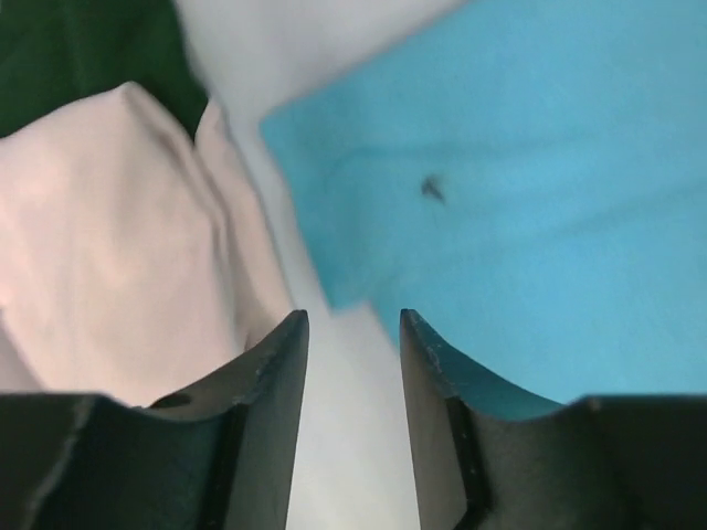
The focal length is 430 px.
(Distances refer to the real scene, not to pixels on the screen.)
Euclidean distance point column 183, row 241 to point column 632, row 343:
212 mm.
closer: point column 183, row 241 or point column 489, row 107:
Point column 489, row 107.
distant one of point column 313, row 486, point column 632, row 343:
Point column 313, row 486.
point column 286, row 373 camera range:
101 mm.
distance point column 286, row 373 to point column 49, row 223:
208 mm.
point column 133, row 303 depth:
218 mm.
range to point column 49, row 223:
234 mm.
